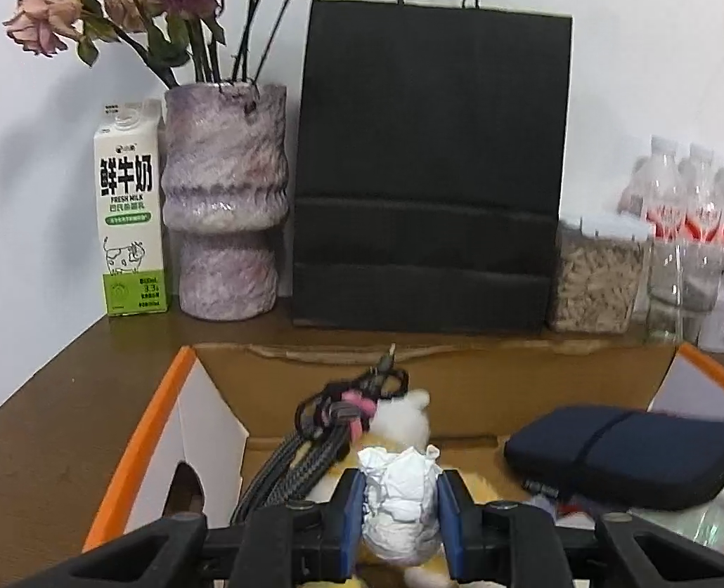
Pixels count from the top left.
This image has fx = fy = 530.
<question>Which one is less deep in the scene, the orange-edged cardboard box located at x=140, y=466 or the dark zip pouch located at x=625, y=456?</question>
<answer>That would be the orange-edged cardboard box.</answer>
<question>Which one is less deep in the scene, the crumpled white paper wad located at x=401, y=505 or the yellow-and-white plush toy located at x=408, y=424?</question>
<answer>That would be the crumpled white paper wad.</answer>
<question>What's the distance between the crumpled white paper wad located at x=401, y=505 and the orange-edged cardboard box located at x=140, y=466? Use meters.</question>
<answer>About 0.113 m, straight-line.</answer>
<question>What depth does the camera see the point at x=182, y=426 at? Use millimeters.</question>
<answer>Its depth is about 240 mm.</answer>
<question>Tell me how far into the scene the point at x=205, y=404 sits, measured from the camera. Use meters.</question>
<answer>The depth is 0.276 m.</answer>
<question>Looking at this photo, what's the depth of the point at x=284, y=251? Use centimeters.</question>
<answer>Depth: 57.1 cm.</answer>
